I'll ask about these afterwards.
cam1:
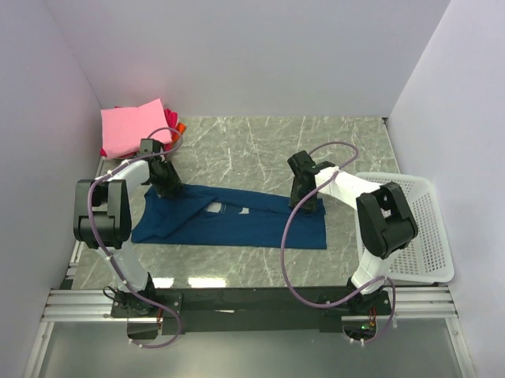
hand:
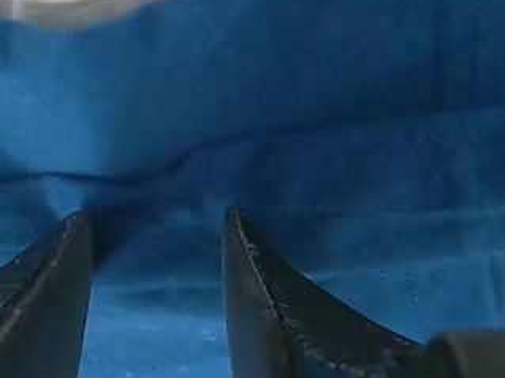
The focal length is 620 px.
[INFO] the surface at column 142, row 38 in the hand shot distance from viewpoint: 12.9 centimeters.
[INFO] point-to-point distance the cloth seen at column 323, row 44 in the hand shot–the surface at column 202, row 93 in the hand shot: 2.8 centimeters.
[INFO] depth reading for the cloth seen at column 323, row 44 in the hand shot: 13.2 centimeters.
